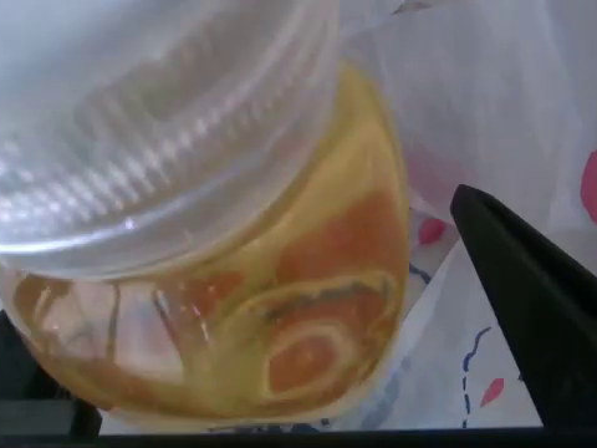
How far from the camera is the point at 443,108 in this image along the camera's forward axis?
0.173 m

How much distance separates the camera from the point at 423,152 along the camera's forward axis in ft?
0.605

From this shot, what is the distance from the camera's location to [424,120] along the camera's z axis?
180 mm

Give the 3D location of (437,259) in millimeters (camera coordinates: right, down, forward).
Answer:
(58, 15, 178)

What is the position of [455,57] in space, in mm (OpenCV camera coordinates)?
(61, -65, 165)

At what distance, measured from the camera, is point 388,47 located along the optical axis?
0.602 feet

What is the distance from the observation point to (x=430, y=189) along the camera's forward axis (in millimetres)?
184

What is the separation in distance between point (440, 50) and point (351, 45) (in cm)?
3.9

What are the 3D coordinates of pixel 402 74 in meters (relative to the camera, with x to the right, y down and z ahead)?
(0.045, -0.065, 0.182)

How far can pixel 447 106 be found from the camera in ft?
0.562

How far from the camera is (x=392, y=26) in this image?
18.4cm

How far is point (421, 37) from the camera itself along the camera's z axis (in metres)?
0.176

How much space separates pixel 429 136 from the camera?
0.181 metres
